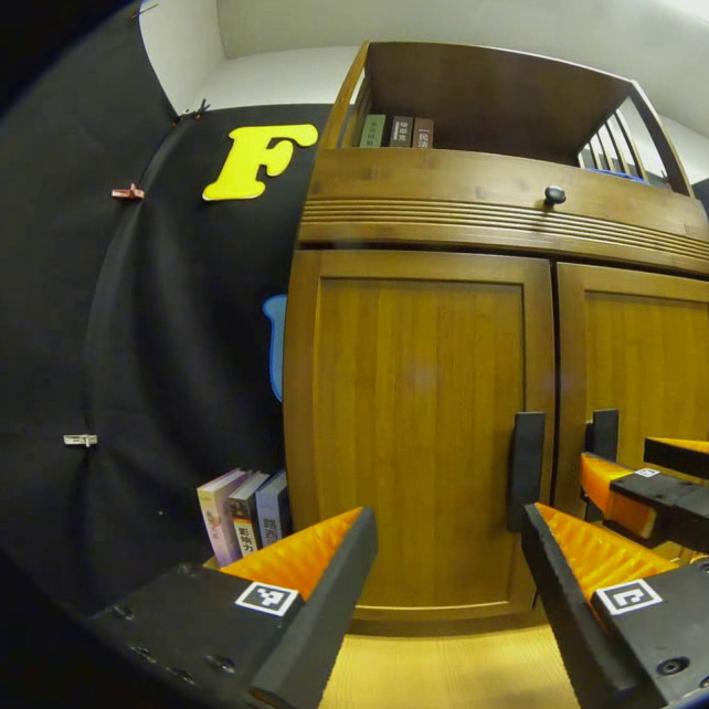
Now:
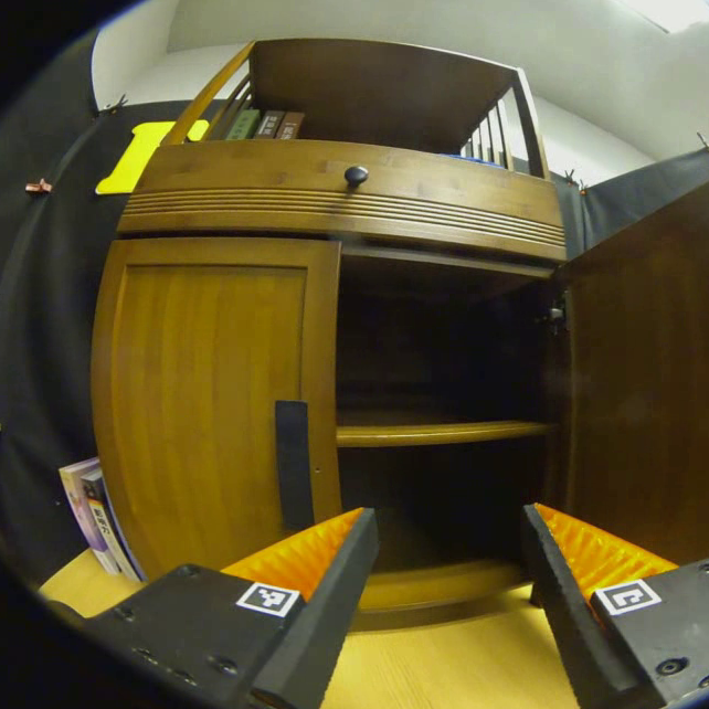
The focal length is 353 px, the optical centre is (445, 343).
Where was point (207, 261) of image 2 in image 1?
[419, 275]
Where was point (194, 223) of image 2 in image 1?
[395, 235]
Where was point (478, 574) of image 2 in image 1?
hidden
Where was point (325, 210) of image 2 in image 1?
[530, 228]
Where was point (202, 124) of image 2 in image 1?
[309, 130]
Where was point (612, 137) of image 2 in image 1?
[700, 137]
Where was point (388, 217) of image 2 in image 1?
[586, 236]
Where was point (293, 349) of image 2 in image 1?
[518, 364]
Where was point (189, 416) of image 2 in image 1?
[407, 433]
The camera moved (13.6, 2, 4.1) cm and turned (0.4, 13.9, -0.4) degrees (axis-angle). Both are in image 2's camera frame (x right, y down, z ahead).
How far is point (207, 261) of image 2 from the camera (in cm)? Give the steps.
Match in image 1: (419, 275)
Lens distortion: too large to triangulate
Estimated depth ≈ 29.8 cm
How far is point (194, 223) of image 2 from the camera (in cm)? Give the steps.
Match in image 1: (395, 235)
Lens distortion: too large to triangulate
Estimated depth ≈ 29.2 cm
